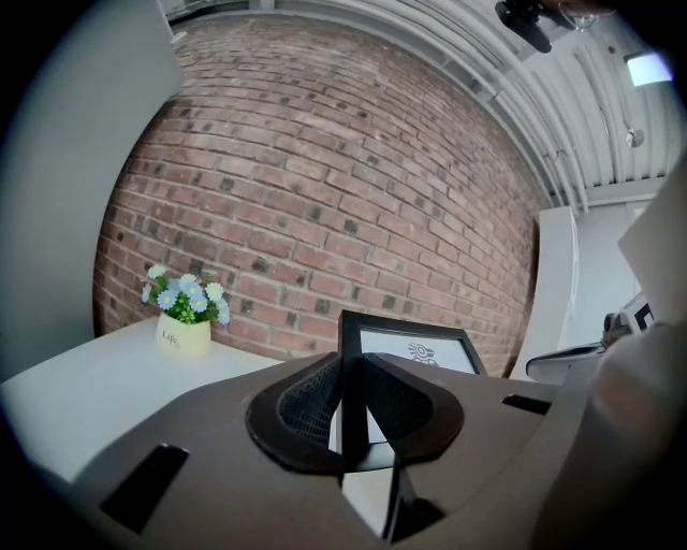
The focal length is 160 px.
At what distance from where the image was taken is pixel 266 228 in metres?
0.381

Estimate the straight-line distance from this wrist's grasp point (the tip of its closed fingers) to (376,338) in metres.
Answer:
0.022

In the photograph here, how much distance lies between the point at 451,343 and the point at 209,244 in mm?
520

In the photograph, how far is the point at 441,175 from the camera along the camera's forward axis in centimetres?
51.2

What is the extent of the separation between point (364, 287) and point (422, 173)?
0.449 m

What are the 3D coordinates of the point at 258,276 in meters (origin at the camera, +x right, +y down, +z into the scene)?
(-0.223, 0.005, 0.382)

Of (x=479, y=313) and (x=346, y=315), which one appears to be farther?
(x=479, y=313)

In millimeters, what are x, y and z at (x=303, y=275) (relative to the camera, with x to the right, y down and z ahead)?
(-112, 3, 412)

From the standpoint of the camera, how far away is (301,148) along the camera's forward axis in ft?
1.265

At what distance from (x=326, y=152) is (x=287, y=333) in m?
0.523

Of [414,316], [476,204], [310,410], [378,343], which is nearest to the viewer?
[310,410]

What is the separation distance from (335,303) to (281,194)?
32.3 cm

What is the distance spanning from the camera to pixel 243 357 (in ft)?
1.087

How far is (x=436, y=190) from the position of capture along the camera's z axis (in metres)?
0.508

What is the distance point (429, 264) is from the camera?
51.3 centimetres

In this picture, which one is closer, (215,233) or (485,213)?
(215,233)

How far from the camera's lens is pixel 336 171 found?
41.6 cm

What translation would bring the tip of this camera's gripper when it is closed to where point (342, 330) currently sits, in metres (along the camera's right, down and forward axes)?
(-0.011, -0.010, 0.011)

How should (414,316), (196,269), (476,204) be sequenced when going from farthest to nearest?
(476,204)
(414,316)
(196,269)

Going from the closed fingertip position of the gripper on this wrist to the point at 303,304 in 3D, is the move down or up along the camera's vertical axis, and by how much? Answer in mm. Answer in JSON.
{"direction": "down", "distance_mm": 25}

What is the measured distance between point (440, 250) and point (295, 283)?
48.7cm

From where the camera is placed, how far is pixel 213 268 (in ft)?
1.144

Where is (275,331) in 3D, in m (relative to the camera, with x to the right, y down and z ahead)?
(-0.189, 0.151, 0.398)

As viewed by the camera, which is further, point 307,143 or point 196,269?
point 307,143

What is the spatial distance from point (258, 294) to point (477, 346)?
934mm

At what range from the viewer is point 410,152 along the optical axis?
1.553 feet

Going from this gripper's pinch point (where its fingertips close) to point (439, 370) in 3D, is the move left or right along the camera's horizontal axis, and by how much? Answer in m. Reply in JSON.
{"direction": "right", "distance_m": 0.042}
